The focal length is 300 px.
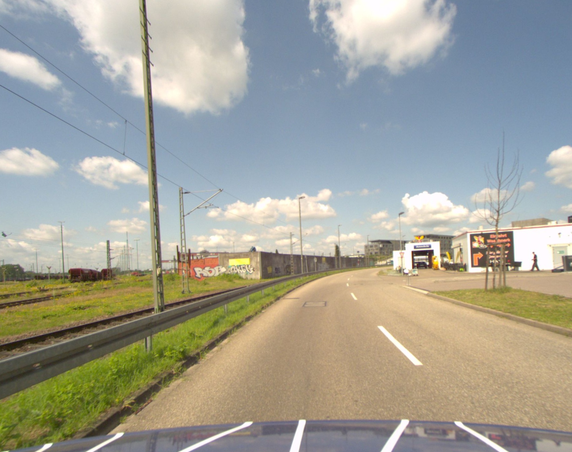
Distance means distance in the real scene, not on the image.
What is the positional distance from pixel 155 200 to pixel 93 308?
10.2 metres

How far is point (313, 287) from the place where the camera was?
23651 mm

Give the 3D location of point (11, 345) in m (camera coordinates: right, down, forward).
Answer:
(-7.52, 3.30, 8.41)

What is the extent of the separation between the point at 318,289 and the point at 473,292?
10068 mm

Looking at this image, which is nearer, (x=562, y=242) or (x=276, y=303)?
(x=276, y=303)

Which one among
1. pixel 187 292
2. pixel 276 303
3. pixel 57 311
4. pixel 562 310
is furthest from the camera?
pixel 187 292

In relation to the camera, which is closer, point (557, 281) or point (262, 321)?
point (262, 321)

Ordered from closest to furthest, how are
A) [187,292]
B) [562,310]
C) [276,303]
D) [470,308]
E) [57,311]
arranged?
[562,310], [470,308], [276,303], [57,311], [187,292]

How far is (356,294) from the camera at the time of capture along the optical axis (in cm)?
1684

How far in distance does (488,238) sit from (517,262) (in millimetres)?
3632

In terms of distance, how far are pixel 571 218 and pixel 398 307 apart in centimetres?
5592

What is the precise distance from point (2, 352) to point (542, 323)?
1317 centimetres

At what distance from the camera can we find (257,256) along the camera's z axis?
142 feet

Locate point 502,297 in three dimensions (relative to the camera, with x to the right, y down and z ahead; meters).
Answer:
(8.33, 2.73, 10.97)

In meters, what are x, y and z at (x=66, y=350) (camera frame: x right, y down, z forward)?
(-5.30, 3.04, 7.32)

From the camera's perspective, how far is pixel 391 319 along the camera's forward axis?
8.98 m

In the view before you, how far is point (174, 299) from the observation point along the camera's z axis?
18024 millimetres

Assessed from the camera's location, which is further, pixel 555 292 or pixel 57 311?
pixel 57 311

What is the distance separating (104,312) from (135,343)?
10953 mm

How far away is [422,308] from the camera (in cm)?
1084

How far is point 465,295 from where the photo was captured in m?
12.7

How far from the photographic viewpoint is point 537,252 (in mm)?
28883

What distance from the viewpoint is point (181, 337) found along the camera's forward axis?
6.74 m
